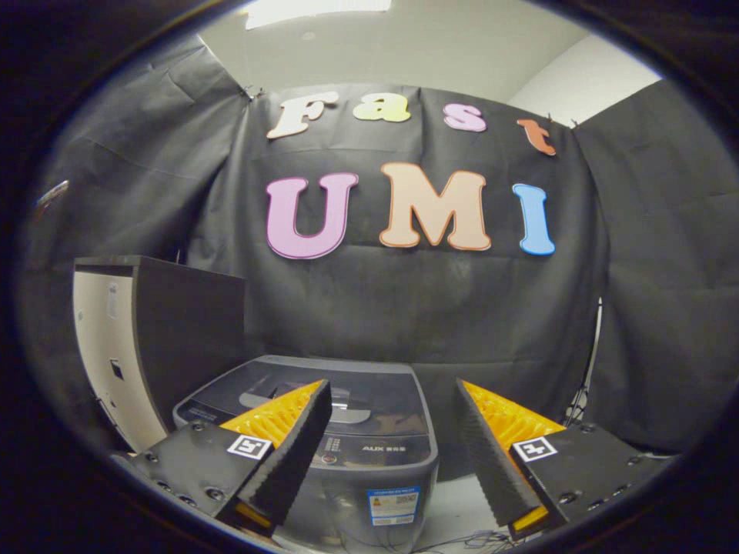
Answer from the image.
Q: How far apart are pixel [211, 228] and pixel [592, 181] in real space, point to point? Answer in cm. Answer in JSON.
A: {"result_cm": 149.0}
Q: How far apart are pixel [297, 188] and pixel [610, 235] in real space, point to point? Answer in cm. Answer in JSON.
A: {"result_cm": 117.7}
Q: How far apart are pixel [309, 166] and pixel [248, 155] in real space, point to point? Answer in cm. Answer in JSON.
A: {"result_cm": 27.7}
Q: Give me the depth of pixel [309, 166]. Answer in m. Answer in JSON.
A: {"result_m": 0.747}
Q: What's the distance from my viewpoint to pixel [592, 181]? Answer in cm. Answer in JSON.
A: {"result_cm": 68.3}
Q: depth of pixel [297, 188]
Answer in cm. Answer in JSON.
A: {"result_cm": 73.6}
